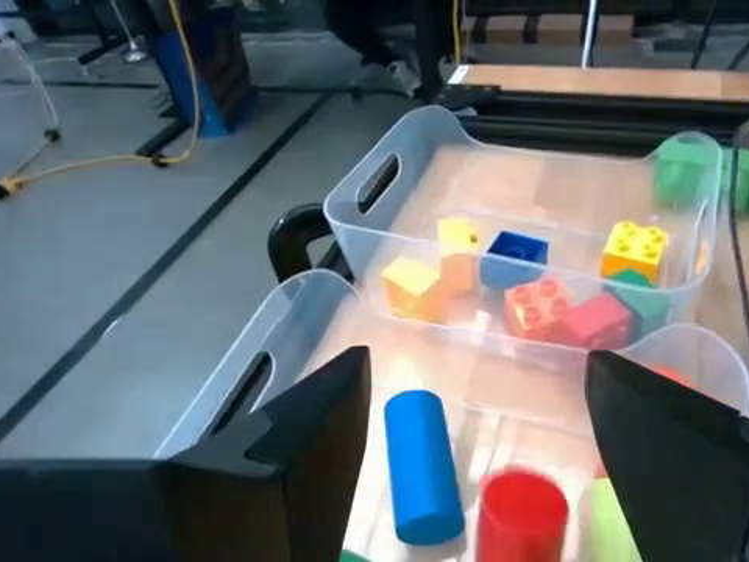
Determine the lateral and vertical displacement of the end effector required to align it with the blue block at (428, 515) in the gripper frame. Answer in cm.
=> The gripper should go 0.8 centimeters left and 10.3 centimeters down.
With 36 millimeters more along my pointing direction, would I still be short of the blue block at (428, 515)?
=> Yes.
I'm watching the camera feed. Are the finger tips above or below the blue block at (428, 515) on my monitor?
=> The finger tips appear above the blue block at (428, 515) in the picture.
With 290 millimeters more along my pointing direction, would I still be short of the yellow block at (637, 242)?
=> No.
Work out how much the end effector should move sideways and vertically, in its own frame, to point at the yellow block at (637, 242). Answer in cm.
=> You'd move 12.3 centimeters right and 2.6 centimeters down.
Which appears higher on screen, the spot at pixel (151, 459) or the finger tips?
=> The finger tips are higher in the picture.
